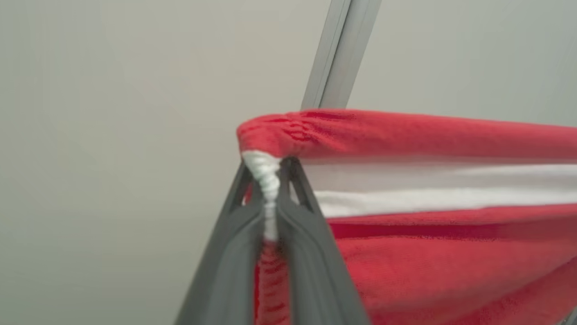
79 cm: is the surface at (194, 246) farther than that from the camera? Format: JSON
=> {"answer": false}
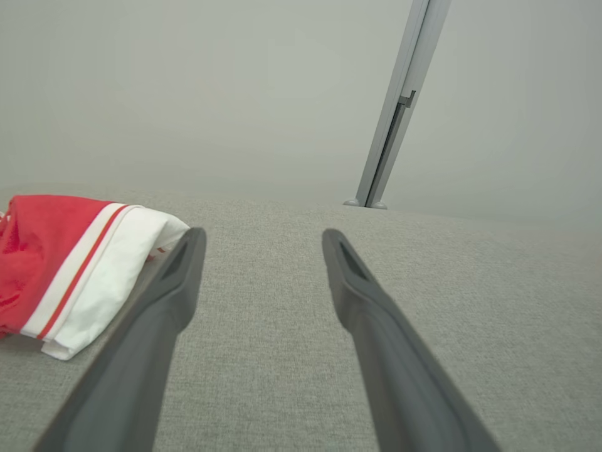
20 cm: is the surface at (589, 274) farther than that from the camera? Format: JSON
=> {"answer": true}
